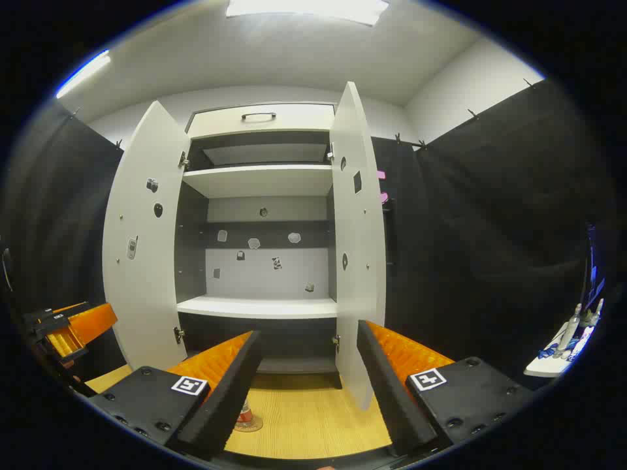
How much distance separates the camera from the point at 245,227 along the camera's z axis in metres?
0.826

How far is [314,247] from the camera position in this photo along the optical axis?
0.847 m

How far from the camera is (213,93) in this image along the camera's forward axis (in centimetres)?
147.8

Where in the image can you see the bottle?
[245, 416]

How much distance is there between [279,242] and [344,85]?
2098 millimetres

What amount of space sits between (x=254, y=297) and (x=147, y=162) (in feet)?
2.179

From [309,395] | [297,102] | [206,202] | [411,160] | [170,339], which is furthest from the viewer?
[411,160]

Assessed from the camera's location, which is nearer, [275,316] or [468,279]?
[275,316]

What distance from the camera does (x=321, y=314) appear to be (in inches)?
19.89

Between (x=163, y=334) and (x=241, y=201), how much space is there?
2.128 ft

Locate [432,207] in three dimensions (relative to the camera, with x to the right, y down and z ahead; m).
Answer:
(0.729, -0.196, 1.128)

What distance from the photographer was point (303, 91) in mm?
1666

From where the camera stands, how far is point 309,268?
2.733 feet

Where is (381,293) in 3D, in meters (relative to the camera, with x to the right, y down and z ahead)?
(0.104, 0.101, 0.297)

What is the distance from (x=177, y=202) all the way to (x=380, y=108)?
230.4cm

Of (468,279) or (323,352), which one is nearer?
(323,352)

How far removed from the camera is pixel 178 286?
0.537 m

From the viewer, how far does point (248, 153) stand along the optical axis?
732mm
